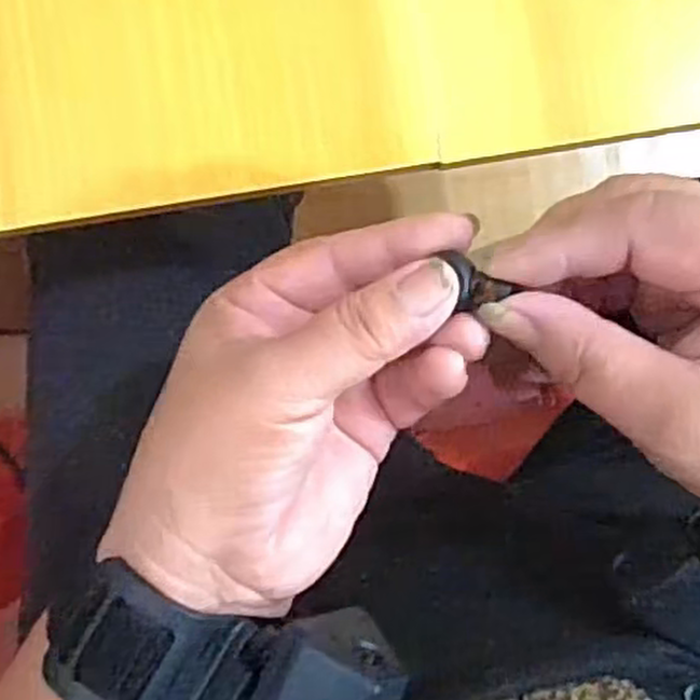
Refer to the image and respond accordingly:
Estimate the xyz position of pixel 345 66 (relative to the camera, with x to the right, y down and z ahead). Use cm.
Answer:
(-0.1, -11.0, 31.0)

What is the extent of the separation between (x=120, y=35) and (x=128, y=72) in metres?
0.01

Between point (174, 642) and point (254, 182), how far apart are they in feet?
0.55

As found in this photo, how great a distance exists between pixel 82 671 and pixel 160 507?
46 millimetres

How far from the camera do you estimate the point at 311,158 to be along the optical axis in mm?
314

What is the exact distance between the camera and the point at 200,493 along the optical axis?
223 millimetres

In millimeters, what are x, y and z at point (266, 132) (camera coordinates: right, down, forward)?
(-31, -85, 315)

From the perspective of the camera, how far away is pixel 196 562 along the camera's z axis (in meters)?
0.23

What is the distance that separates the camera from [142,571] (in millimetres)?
230

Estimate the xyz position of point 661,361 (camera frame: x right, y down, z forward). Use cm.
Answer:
(7.9, 0.2, 20.5)

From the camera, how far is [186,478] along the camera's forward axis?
0.736 feet

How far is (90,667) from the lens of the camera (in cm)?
22.7

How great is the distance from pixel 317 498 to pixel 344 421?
2.5 centimetres

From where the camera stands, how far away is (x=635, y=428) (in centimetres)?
20.8

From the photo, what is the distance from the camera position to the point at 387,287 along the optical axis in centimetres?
22.3

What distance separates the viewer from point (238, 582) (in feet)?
0.78
